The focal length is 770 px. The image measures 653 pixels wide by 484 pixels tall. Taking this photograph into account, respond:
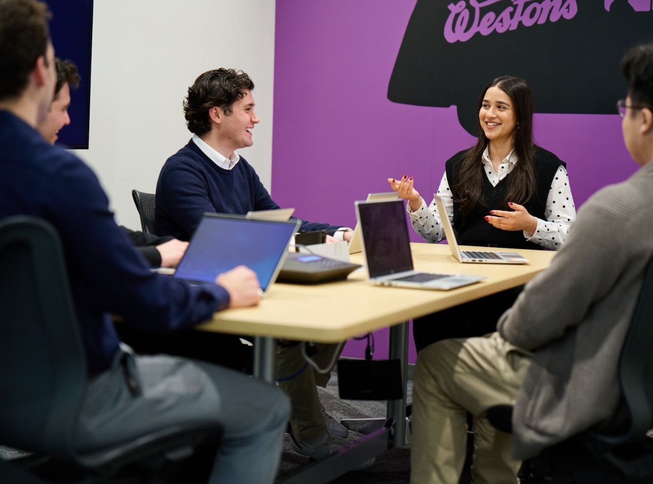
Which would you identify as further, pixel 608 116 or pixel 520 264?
pixel 608 116

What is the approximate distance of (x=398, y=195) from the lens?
2871 mm

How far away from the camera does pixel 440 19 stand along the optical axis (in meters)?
4.30

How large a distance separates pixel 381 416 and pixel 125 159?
1763 mm

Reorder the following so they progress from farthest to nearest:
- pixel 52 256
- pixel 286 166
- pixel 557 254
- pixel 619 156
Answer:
pixel 286 166 → pixel 619 156 → pixel 557 254 → pixel 52 256

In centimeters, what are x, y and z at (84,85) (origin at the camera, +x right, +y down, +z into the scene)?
(-106, -68, 339)

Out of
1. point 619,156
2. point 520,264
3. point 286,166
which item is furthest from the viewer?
point 286,166

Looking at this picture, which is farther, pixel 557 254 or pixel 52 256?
pixel 557 254

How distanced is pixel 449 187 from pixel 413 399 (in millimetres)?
1823

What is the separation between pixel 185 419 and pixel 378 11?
3.54m

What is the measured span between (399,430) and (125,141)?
6.63 feet

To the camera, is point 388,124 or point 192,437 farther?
point 388,124

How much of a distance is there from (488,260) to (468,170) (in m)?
1.02

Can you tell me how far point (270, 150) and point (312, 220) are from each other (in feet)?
1.77

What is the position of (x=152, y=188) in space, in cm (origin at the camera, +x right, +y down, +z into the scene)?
(-90, -28, 403)

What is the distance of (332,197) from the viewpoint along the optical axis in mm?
4688

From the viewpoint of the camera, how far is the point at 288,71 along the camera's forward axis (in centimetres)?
482

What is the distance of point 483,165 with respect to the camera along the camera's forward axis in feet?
12.1

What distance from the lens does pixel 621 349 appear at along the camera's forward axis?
160cm

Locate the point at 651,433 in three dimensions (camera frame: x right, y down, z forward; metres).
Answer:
(1.44, 0.85, 3.42)

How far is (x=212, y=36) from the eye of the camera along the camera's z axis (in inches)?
173

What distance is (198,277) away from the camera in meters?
1.88

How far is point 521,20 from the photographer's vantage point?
411 centimetres
